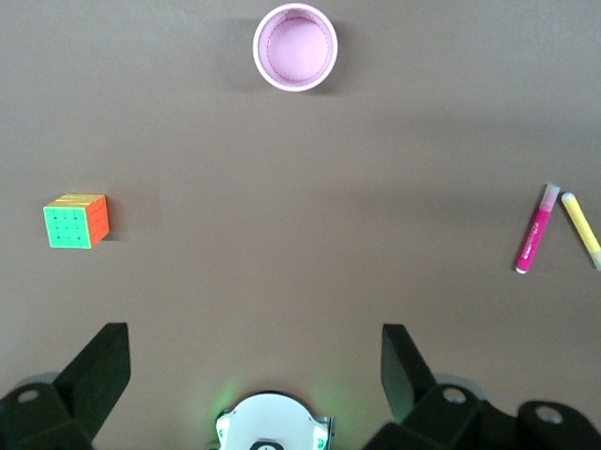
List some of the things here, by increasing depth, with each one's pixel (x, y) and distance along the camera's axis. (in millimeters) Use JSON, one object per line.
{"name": "pink round bowl", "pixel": [296, 44], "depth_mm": 538}
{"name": "rubik's cube", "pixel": [73, 220], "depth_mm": 573}
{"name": "pink marker", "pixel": [539, 223], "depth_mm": 585}

